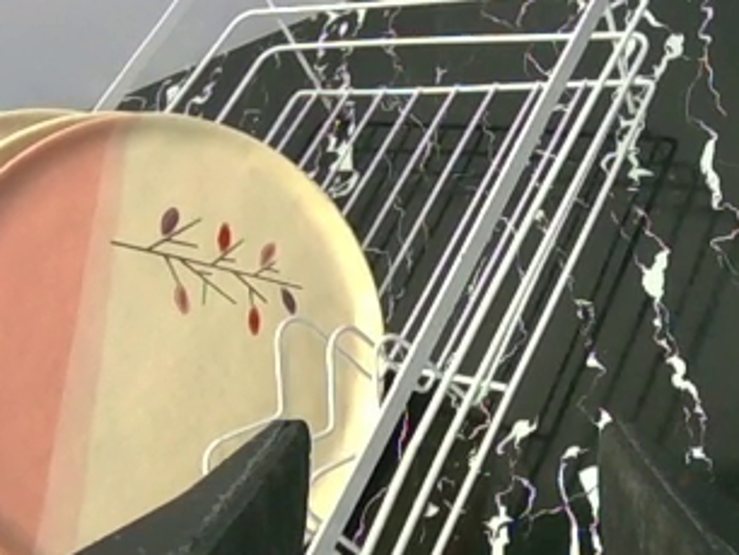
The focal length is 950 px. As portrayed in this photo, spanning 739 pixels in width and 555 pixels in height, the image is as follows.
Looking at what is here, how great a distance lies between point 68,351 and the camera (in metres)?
0.389

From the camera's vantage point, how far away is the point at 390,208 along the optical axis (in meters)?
0.575

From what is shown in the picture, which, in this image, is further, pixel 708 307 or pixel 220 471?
pixel 708 307

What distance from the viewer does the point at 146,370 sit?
1.333 feet

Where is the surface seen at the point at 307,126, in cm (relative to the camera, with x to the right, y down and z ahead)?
(-4.2, -10.4, 67.2)

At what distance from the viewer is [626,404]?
41.4 centimetres

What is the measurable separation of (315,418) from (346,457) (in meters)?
0.023

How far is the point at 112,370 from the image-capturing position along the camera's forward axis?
1.307ft

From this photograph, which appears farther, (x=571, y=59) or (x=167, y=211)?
(x=167, y=211)

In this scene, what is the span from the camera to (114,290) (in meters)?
0.402

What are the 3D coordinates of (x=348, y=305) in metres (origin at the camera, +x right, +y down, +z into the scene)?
(-0.009, 0.014, 0.464)

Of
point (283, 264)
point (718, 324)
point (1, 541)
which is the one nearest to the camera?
point (1, 541)

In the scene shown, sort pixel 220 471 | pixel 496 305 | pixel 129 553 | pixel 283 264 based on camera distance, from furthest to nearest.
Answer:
pixel 496 305 > pixel 283 264 > pixel 220 471 > pixel 129 553

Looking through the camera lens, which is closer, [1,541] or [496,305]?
[1,541]

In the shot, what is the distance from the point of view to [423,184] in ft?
1.882

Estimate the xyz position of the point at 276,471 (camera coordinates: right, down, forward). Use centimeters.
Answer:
(-1.2, 2.6, 12.6)

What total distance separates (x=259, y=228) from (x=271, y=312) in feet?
0.128

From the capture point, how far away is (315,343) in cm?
45.4

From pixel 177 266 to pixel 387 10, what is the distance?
14.34 inches

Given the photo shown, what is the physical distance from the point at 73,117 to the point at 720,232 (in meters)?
0.297

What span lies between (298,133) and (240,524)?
582mm

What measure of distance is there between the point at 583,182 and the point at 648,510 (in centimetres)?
41.7

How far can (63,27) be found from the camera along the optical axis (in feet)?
2.600
